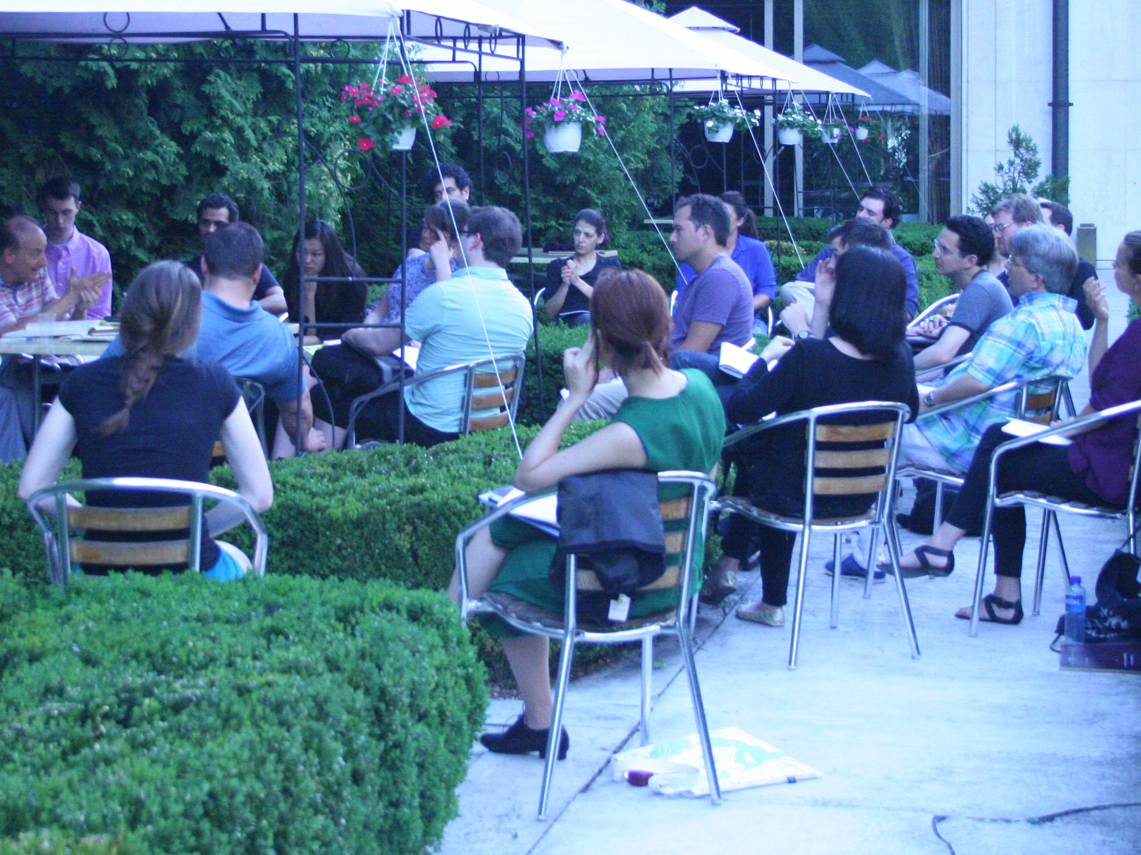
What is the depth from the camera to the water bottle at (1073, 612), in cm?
574.6
